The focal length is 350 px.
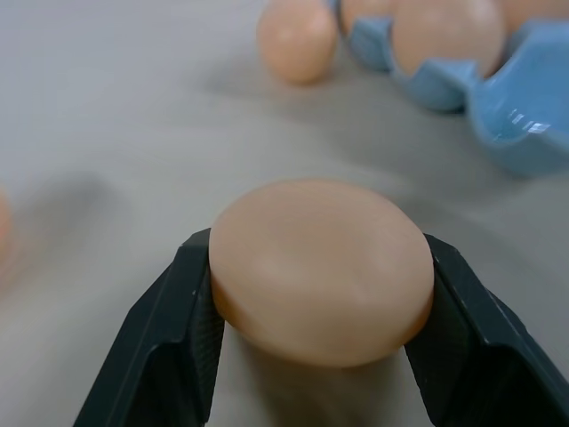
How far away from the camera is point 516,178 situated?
126 millimetres

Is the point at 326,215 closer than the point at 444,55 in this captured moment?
Yes

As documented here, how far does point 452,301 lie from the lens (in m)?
0.066

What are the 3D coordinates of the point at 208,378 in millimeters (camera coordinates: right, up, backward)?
(-15, -32, -68)

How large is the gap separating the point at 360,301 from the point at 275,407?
3.1cm

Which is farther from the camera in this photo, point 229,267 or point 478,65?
point 478,65

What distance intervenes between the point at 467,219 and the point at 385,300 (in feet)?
0.206

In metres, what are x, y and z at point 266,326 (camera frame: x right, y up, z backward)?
(-0.003, -0.022, -0.067)

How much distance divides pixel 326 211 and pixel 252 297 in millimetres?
25

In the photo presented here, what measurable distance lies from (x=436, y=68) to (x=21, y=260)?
0.527 ft

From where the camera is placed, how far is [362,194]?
82 mm

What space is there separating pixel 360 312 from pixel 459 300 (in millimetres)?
19

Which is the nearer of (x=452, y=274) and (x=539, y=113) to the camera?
(x=452, y=274)

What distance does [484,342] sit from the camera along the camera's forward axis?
0.059 m

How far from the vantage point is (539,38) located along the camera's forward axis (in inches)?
4.61

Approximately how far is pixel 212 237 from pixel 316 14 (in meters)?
0.128

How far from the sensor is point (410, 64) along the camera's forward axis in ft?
0.465

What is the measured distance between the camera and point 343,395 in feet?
0.243

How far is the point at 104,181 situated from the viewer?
0.137 metres

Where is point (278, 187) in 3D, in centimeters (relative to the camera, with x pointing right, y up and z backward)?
(-0.1, 0.7, -8.4)

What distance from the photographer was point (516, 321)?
2.47 inches
